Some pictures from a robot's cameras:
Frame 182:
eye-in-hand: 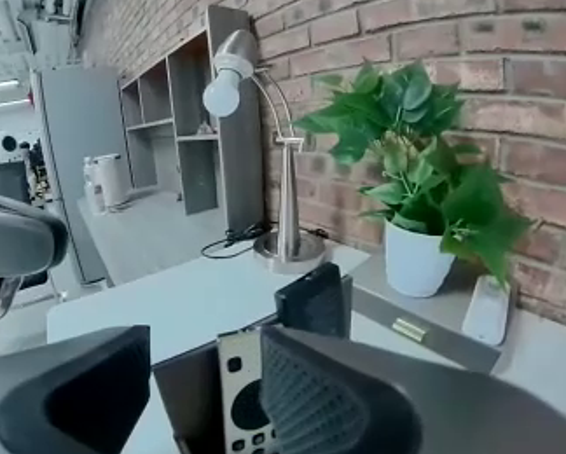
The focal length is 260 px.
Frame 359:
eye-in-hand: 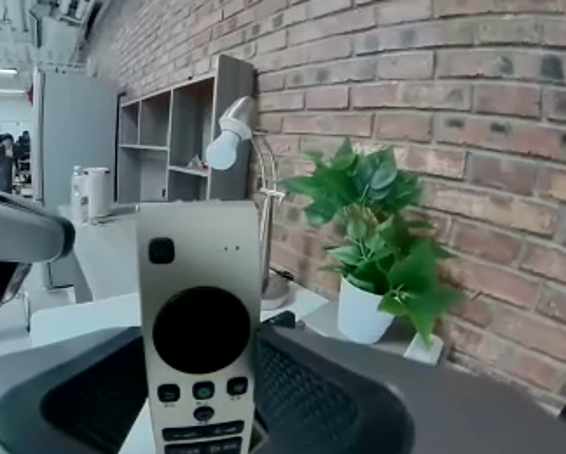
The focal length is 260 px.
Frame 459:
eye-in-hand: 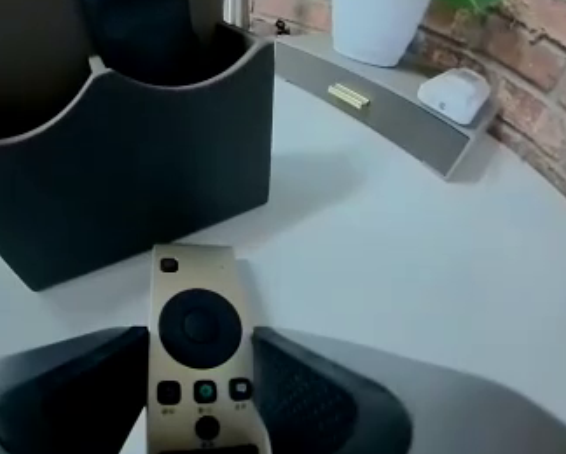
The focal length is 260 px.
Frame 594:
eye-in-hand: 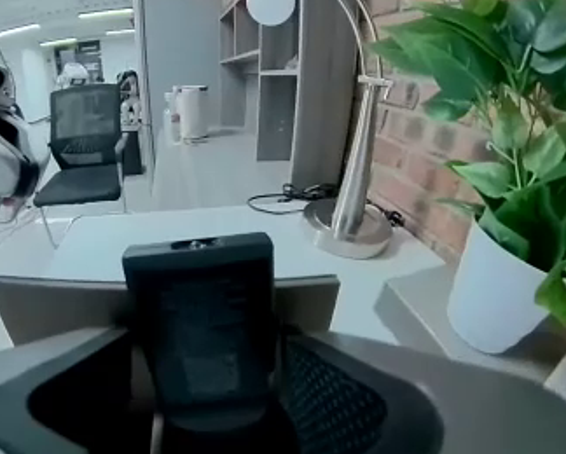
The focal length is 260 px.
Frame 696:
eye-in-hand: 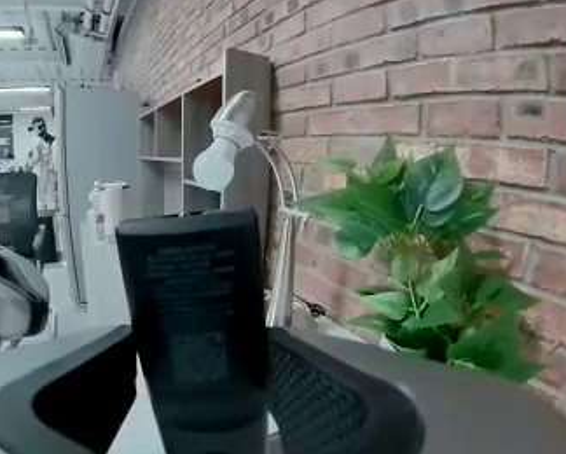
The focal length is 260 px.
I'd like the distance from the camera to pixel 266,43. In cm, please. 60.7 cm.
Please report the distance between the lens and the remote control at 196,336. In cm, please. 8.9 cm.
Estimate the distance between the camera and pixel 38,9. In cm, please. 140.8 cm.
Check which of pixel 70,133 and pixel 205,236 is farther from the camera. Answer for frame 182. Pixel 70,133.
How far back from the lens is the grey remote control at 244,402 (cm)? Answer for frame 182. 14.2 cm.
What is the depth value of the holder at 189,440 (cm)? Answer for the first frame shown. 14.3 cm.
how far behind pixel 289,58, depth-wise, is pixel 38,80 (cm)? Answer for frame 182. 39.6 cm.
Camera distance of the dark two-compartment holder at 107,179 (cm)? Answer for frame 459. 9.9 cm.
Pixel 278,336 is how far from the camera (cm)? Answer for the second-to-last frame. 9.6 cm.
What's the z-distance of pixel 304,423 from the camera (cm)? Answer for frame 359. 8.7 cm.
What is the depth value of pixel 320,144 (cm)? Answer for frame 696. 54.9 cm.
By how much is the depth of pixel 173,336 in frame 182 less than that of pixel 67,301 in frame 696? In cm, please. 114.2 cm.
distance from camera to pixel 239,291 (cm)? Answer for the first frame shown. 46.5 cm.
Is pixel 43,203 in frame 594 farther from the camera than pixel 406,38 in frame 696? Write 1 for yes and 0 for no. 1
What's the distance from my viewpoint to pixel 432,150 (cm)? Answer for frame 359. 47.4 cm.
